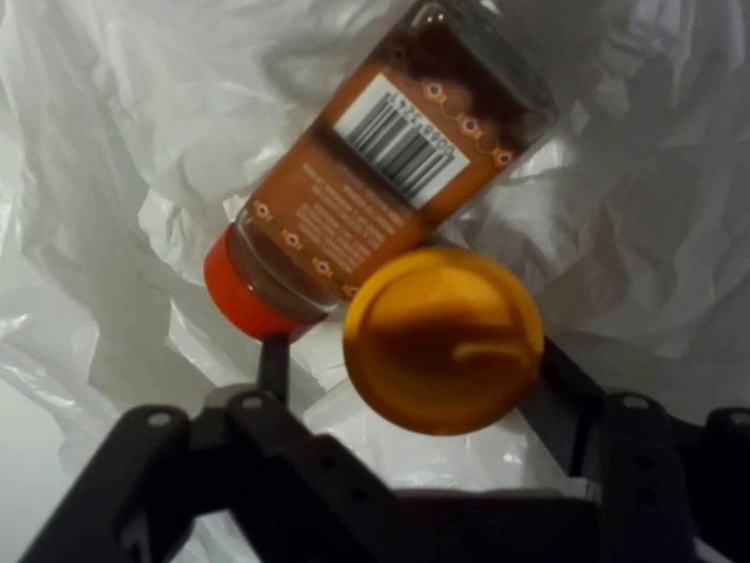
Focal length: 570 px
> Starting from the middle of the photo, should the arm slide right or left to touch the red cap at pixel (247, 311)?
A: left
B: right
A
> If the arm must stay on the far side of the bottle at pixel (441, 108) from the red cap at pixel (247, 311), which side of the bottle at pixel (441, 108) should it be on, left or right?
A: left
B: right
B
